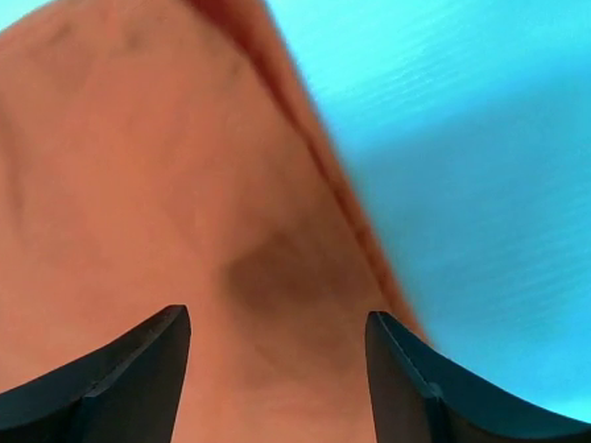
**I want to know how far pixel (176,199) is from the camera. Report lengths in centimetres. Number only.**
16.6

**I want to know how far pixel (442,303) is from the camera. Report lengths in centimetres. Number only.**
16.2

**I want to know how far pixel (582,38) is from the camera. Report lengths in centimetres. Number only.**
12.0

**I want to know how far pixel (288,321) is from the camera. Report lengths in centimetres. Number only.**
17.9

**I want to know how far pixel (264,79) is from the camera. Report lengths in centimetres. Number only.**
13.8

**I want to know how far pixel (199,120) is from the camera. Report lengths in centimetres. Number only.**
14.9

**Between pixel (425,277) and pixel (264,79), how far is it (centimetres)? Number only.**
7.5

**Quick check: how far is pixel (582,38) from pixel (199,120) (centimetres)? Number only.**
9.8

